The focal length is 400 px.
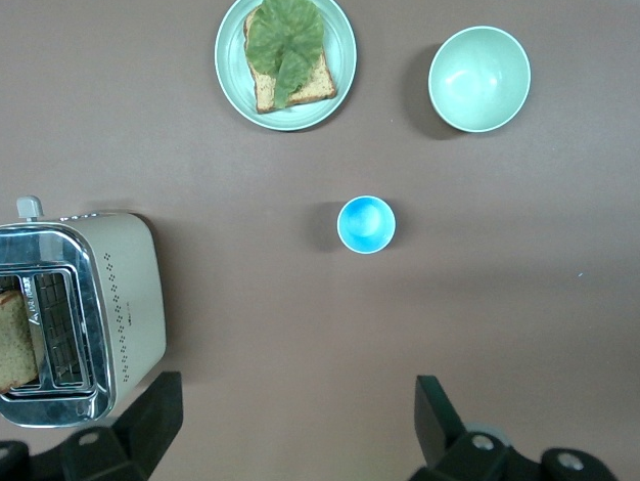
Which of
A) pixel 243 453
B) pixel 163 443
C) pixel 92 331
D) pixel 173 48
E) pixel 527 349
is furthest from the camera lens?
pixel 243 453

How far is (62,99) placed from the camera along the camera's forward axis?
595mm

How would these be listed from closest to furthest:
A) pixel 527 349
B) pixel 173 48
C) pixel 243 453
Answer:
pixel 173 48 < pixel 527 349 < pixel 243 453

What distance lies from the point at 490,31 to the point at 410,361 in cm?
49.3

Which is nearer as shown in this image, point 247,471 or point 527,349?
point 527,349

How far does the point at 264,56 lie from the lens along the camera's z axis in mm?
549

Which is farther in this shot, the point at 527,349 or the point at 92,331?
the point at 527,349

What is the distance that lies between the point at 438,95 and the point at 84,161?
0.536 metres

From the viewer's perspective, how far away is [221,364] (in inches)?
25.57

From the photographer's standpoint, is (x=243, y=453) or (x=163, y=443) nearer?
(x=163, y=443)

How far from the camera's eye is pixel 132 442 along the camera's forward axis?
114 mm

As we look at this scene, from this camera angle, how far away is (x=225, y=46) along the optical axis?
1.841 ft

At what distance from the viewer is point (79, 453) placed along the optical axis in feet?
0.323

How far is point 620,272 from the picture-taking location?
1.999 feet

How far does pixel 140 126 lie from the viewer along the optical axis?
597 millimetres

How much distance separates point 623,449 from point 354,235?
1.920ft

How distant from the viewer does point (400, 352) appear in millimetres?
638

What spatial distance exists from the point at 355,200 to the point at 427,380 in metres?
0.445

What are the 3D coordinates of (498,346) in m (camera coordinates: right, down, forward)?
(0.289, 0.171, 0.632)

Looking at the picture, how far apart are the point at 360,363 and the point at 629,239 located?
1.512 feet

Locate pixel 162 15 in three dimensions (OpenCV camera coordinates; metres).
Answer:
(-0.227, -0.323, 0.573)

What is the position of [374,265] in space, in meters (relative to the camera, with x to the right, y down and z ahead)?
(0.086, 0.039, 0.619)

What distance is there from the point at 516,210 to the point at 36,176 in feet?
2.430
